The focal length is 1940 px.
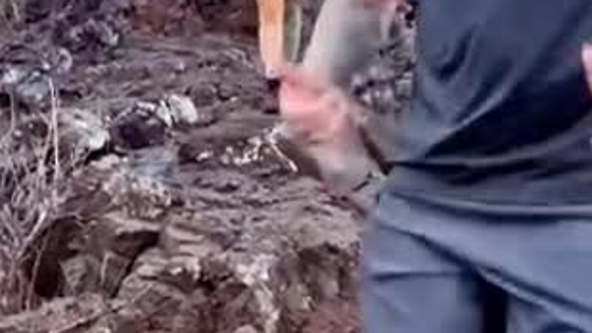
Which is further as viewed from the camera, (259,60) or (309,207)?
(259,60)

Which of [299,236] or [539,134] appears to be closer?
[539,134]

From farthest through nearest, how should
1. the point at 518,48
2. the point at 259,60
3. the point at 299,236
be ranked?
the point at 259,60 → the point at 299,236 → the point at 518,48

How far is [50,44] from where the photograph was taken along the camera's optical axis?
787 centimetres

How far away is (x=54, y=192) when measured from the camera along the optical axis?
16.7 ft

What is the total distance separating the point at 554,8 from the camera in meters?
2.76

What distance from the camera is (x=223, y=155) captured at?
5.94 metres

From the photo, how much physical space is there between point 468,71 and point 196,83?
434 centimetres

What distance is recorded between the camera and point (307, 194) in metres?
5.45

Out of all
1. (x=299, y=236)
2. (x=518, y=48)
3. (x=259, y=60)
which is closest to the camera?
(x=518, y=48)

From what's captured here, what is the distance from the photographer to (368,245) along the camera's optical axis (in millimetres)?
3077

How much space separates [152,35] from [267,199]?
2.94 metres

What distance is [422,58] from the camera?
2.97 meters

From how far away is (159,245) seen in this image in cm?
477

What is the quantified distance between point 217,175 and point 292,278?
1.15 metres

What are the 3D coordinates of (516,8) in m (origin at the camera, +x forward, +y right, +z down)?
(2.78, 0.31, -0.22)

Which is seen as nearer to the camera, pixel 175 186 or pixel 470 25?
pixel 470 25

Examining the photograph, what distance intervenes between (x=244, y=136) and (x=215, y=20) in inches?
102

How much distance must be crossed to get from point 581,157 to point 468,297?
29cm

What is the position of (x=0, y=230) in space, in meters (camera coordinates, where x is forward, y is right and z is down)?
(5.01, -0.77, 0.17)

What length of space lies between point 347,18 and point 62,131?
2.87 metres

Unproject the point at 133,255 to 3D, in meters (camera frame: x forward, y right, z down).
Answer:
(4.77, -0.40, 0.22)

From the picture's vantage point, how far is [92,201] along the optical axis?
17.1 feet
